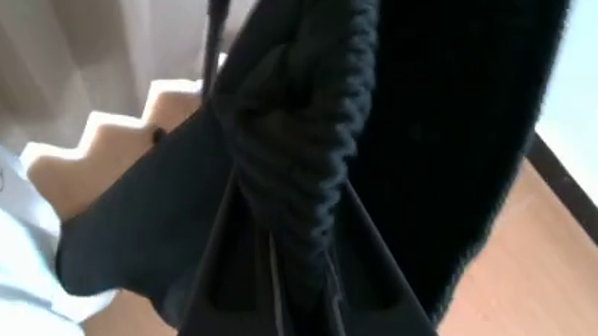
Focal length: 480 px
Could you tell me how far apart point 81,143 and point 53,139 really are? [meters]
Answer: 0.10
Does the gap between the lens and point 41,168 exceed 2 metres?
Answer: No.
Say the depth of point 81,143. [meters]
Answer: 1.22
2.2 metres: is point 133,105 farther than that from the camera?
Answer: No.
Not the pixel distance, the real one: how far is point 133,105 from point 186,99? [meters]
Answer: 0.16
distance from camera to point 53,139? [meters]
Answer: 1.11
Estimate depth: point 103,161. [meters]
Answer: 1.21
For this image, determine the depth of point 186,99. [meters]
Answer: 1.35
